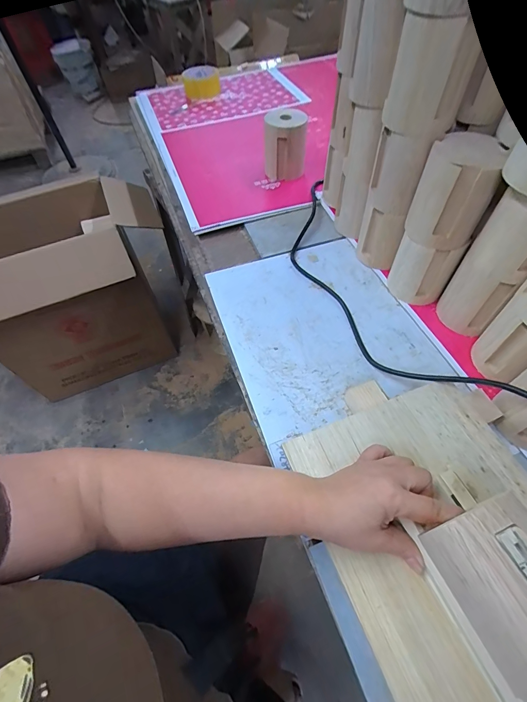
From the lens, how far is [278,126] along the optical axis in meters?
0.64

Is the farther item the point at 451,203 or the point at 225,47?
the point at 225,47

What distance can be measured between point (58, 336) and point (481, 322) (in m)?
1.02

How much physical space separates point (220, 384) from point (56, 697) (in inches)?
42.91

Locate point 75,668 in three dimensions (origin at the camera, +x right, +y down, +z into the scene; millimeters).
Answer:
(-89, 150, 161)

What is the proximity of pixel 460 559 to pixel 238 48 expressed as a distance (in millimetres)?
2309

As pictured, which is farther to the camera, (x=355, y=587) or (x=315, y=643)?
(x=315, y=643)

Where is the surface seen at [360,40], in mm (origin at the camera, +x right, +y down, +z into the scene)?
(114, -366, 402)

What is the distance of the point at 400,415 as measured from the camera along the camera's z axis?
37.0 cm

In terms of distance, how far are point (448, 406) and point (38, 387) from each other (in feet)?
3.98

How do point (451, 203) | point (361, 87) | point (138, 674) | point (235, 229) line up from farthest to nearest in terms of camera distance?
point (235, 229), point (361, 87), point (451, 203), point (138, 674)

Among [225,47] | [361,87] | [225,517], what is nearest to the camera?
[225,517]

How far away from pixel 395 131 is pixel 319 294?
0.721 ft

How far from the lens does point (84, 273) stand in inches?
31.75

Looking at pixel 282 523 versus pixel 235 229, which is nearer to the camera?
pixel 282 523

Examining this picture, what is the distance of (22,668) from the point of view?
0.14 m

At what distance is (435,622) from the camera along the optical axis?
27.0 centimetres

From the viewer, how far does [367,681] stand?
27.9 centimetres

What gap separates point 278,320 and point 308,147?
52.7 cm

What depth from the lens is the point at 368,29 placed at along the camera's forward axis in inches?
15.16

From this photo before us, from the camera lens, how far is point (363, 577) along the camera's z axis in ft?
0.95

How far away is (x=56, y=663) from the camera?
0.510 ft

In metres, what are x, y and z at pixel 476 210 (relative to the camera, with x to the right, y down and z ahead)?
(0.236, -0.156, 0.378)
